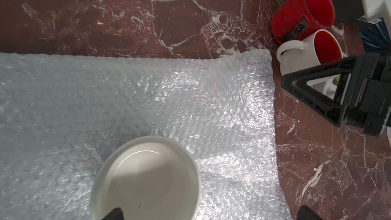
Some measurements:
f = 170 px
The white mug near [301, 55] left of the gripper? No.
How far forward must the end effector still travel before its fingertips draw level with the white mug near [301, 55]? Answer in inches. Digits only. 10.3
